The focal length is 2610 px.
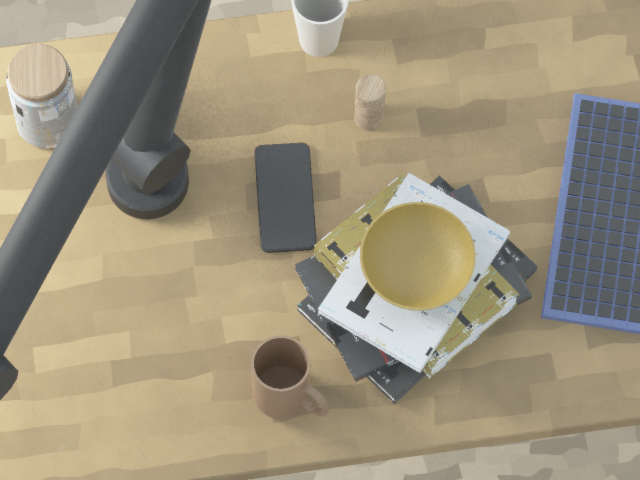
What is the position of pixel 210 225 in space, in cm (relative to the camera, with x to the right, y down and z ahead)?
(-13.5, -1.8, 320.7)

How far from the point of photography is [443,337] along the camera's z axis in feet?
10.126

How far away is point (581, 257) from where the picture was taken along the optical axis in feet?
10.426

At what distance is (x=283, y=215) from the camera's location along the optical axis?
320.4 cm

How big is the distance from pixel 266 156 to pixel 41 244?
1.701 ft

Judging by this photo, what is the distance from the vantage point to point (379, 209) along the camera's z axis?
3.147m

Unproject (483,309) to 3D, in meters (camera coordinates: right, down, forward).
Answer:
(0.194, 0.083, 3.100)

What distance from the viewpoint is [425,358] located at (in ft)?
10.051

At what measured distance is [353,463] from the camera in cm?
311.9

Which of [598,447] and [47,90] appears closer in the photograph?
[47,90]

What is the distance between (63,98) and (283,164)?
0.952 feet

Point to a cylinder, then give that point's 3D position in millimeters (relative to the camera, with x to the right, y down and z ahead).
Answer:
(370,102), at (62, -168, 3177)

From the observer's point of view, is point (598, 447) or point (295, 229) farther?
point (598, 447)

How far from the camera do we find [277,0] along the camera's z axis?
4277mm

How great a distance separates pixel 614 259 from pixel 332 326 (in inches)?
14.04

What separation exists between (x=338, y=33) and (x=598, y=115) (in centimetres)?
34.0

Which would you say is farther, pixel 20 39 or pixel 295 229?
pixel 20 39

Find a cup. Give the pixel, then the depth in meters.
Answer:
(319, 24), 3.186 meters

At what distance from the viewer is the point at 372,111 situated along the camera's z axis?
10.504 feet
